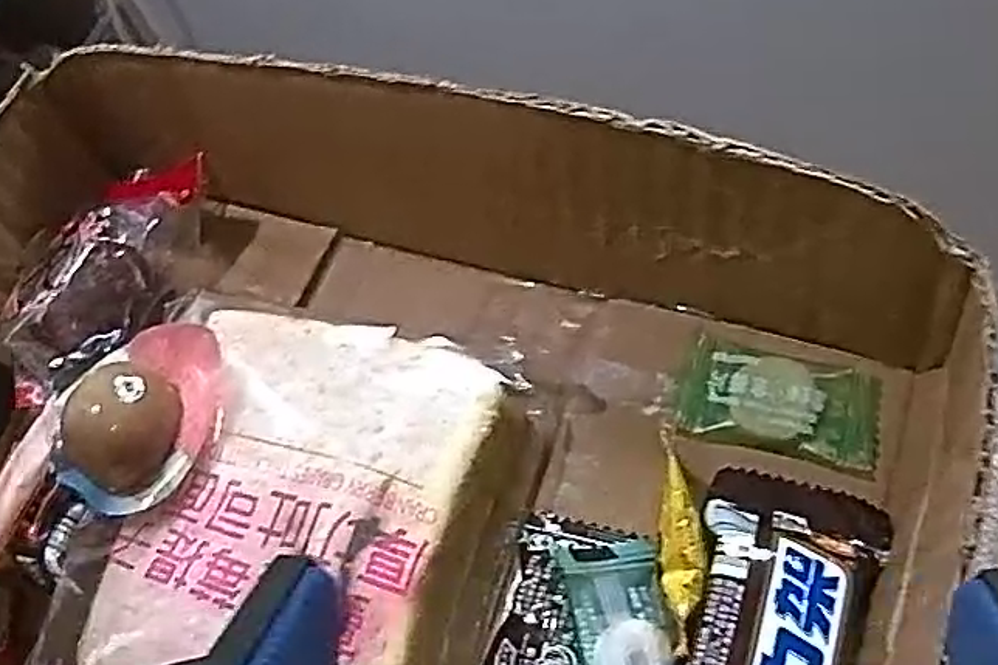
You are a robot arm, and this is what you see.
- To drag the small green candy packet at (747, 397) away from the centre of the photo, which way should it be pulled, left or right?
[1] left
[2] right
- [2]
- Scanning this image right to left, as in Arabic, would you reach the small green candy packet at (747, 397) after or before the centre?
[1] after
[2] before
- [2]
